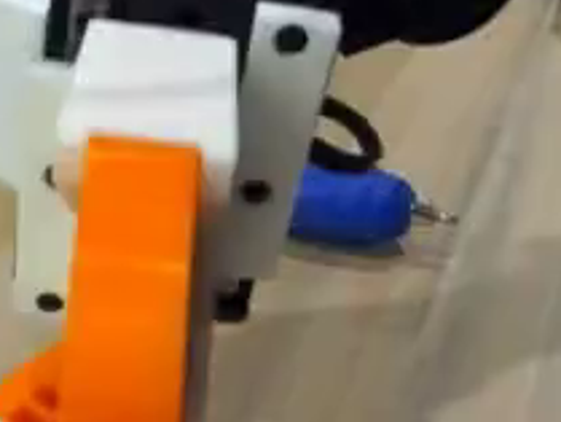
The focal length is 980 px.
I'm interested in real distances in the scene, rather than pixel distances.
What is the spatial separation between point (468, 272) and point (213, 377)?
16.1 centimetres

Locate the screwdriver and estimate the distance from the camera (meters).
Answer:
(350, 205), 0.518 meters

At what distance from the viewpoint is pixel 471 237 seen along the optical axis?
1.834 feet

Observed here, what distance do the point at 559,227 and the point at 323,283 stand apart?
0.15 metres

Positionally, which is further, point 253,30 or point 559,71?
point 559,71

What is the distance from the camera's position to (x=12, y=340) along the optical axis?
455 millimetres

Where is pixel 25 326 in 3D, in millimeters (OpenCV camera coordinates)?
(-124, 56, 464)

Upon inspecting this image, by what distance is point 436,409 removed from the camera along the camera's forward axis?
0.43 m

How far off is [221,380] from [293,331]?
52 millimetres

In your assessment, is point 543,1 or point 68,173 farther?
point 543,1

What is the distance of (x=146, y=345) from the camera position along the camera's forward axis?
142mm

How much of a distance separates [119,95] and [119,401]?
0.204 ft

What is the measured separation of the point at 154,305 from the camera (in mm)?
144

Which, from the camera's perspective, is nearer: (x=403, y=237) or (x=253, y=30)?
(x=253, y=30)

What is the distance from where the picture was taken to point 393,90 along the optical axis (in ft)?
2.42

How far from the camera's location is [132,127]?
169mm

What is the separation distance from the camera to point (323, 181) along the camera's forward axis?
0.52 m

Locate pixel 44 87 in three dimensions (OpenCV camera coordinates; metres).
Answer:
(-0.054, -0.028, 0.222)
